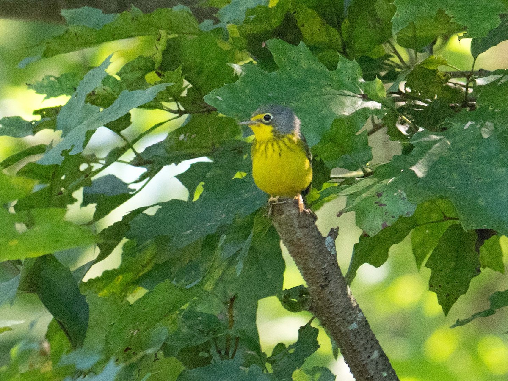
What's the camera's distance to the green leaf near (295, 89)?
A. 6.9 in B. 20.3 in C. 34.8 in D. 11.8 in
B
